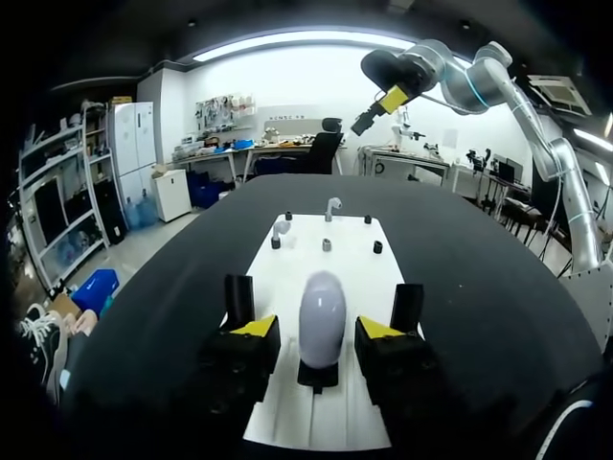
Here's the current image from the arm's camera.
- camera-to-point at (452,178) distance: 2.47 m
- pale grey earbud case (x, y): (323,307)
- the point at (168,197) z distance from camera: 1.98 m
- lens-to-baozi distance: no baozi visible
